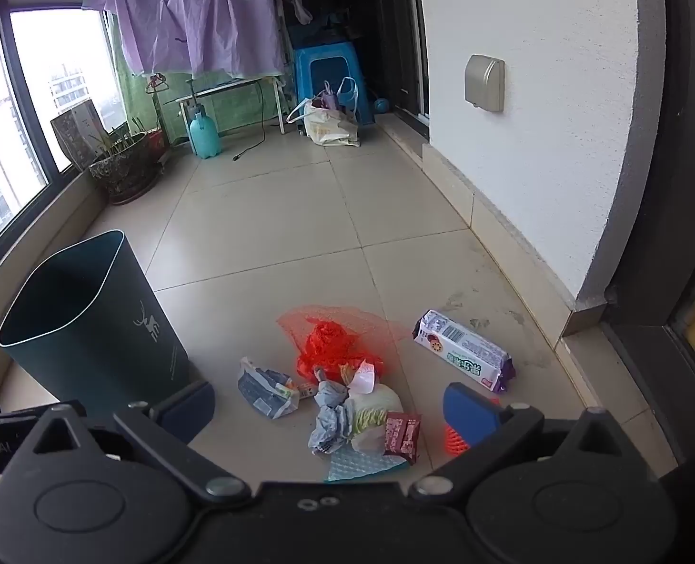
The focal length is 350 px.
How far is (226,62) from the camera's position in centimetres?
121.1

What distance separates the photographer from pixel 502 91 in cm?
53.9

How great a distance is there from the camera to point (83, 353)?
0.324 metres

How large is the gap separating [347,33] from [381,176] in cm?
90.2

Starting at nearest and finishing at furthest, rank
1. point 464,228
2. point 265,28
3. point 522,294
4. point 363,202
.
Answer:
point 522,294 < point 464,228 < point 363,202 < point 265,28

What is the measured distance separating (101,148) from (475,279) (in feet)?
5.669

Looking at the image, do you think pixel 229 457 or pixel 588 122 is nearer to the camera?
pixel 588 122

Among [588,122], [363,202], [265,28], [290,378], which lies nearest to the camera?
[588,122]

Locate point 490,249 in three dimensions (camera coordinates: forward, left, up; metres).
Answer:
(0.725, -0.314, 0.074)

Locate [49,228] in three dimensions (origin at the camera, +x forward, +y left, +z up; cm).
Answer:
(91.2, 105.9, 20.8)

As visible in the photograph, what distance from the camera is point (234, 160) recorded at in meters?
1.392

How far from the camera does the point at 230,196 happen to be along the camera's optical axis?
111.4 centimetres

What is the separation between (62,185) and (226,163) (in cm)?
73.3

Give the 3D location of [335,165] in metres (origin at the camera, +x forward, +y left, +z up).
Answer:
(1.204, 0.041, 0.415)

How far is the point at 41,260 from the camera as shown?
2.794ft

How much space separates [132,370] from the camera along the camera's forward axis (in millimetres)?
387

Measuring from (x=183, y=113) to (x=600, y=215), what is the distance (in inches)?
68.24

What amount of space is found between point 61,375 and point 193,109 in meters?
1.416

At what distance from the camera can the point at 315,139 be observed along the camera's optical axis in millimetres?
1380

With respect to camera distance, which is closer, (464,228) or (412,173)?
(464,228)

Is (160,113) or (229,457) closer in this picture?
(229,457)

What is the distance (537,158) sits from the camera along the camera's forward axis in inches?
19.98

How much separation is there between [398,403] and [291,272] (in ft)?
1.293
